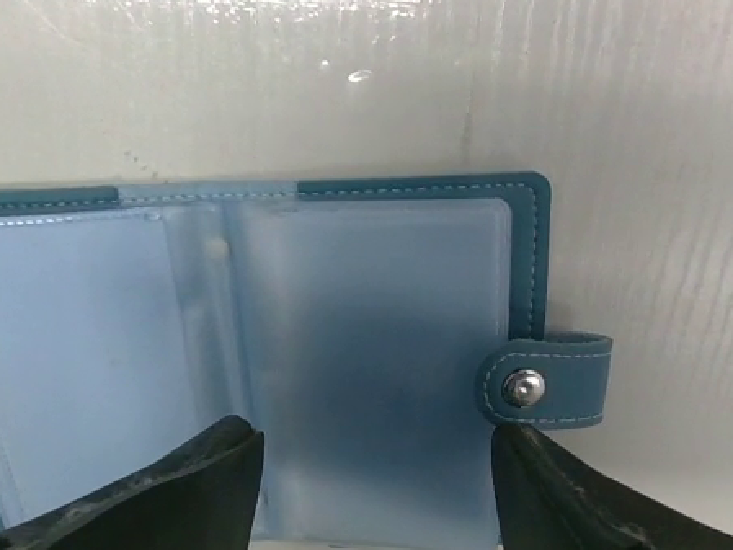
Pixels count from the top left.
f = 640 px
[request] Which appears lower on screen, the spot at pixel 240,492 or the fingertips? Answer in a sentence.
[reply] The spot at pixel 240,492 is lower in the image.
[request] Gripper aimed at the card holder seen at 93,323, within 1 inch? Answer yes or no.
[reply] no
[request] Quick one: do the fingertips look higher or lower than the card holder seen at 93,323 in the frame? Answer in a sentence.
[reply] The fingertips are lower in the frame.
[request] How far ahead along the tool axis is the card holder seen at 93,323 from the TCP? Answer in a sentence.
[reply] The fingertips would draw level with the card holder seen at 93,323 after a forward move of 2.7 centimetres.
